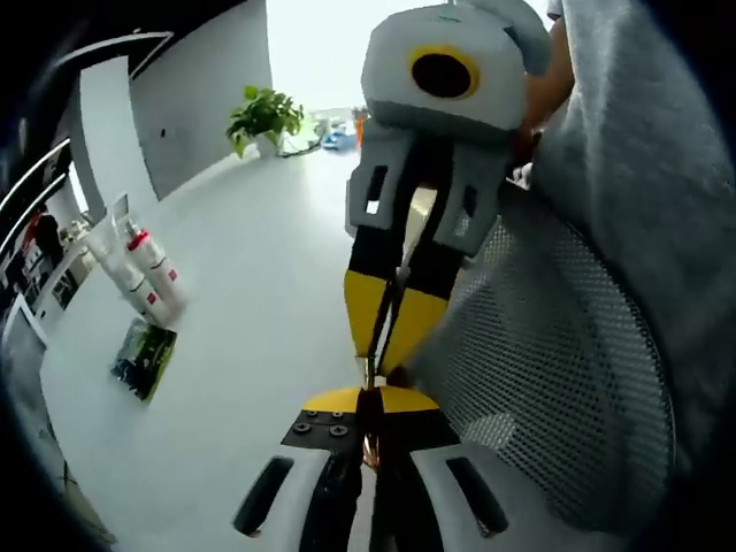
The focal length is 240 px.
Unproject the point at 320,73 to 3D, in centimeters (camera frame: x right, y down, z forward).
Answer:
(-51.0, -196.3, 171.2)

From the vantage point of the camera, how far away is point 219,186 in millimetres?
750

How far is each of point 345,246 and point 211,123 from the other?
9.478 ft

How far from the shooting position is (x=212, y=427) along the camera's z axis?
6.70 inches

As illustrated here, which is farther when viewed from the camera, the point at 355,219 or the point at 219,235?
the point at 219,235

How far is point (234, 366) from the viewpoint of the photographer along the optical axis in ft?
0.737

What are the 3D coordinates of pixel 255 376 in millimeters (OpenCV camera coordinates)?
(-121, 104, 217)

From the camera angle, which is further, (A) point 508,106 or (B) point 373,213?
(B) point 373,213

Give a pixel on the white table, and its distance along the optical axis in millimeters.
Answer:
(252, 299), 299 millimeters

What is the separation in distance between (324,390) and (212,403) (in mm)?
129

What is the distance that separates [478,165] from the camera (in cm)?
10.4

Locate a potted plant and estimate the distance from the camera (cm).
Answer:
(267, 116), 84.4 cm

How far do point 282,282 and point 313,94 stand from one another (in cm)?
242.4

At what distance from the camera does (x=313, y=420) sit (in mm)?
73

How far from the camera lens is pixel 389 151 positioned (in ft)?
0.369

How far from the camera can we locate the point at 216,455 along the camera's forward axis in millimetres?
148

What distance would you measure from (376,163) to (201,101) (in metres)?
3.120

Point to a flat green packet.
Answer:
[144, 358]

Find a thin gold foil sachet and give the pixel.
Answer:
(370, 450)

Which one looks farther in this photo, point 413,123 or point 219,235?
point 219,235

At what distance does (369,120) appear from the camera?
114 mm
